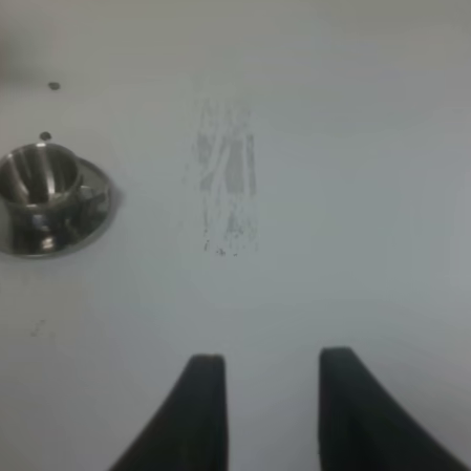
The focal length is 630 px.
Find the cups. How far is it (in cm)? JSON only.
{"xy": [38, 177], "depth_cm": 43.9}
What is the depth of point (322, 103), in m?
0.538
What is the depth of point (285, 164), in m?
0.491
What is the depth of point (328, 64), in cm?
57.1
